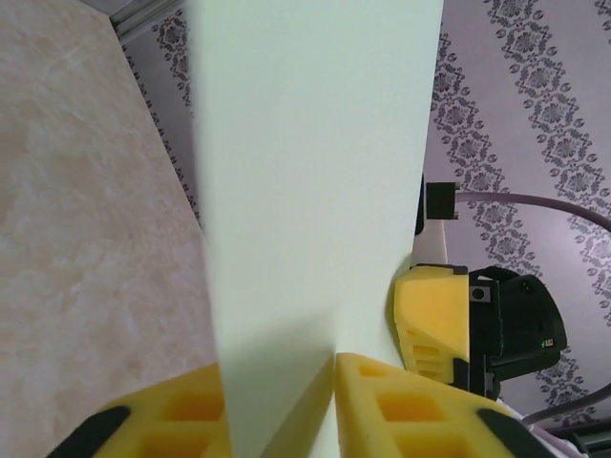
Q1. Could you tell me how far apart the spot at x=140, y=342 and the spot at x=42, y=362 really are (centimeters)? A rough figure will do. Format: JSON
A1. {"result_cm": 12}

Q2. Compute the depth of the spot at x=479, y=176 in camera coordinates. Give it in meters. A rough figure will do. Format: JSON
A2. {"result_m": 0.62}

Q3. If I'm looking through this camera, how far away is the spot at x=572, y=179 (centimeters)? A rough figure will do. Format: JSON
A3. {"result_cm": 59}

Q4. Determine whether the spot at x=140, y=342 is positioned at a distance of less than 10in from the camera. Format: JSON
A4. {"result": false}

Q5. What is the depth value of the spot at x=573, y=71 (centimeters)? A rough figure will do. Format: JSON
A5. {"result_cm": 57}

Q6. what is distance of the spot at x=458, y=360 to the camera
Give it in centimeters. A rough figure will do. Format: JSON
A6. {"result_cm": 14}

